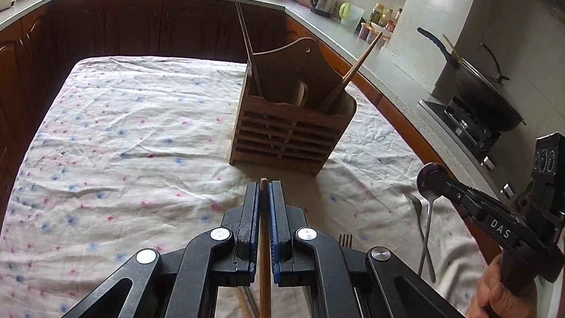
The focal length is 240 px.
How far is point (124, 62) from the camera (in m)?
0.481
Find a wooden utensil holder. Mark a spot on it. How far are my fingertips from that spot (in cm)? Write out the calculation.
Where the fingertips would meet: pixel (260, 189), depth ≈ 13.1 cm
Wooden utensil holder: pixel (273, 132), depth ≈ 31.2 cm
Forward = object depth - fingertip depth = 31.2 - 13.1 = 18.1 cm
Right of the fingertips ≈ 1.7 cm
Down from the fingertips ≈ -2.8 cm
Distance = sqrt(forward^2 + right^2 + down^2) = sqrt(18.1^2 + 1.7^2 + (-2.8)^2) = 18.4 cm
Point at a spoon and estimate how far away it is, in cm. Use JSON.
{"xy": [424, 188], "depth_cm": 18.8}
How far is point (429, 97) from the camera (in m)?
0.740
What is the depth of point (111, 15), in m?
1.055
